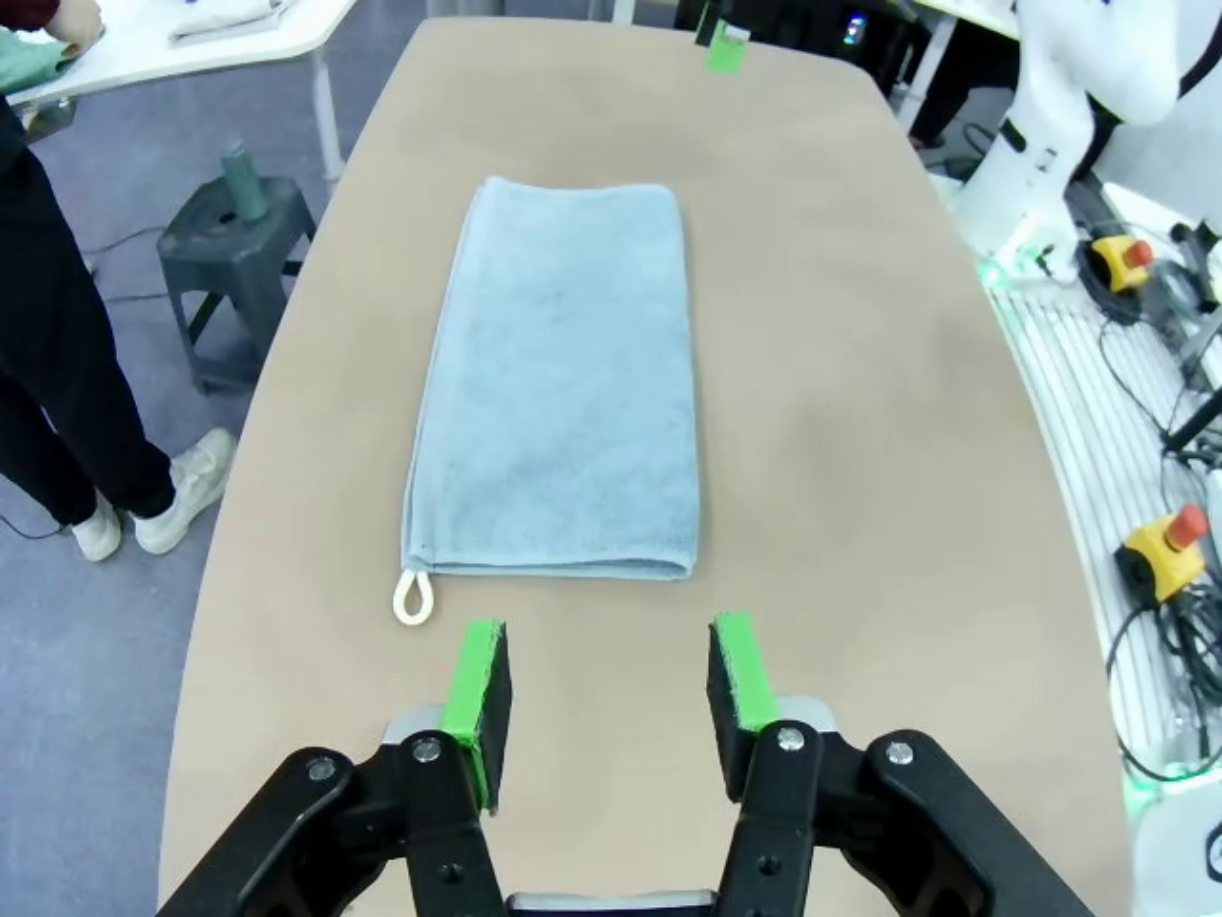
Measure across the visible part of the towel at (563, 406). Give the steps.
Actual size: about 17.9 cm
Endpoints: (423, 400), (695, 413)
Size in pixels = sqrt((695 - 423)^2 + (413 - 400)^2) = 272 px
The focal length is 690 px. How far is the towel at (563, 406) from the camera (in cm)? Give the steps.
Distance from the camera = focal length * actual size / size in pixels = 690 * 17.9 / 272 = 45.4 cm
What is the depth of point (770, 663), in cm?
37.6
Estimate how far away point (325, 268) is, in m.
0.496
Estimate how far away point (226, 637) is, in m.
0.345
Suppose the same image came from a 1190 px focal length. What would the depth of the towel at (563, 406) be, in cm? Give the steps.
Distance from the camera = focal length * actual size / size in pixels = 1190 * 17.9 / 272 = 78.3 cm
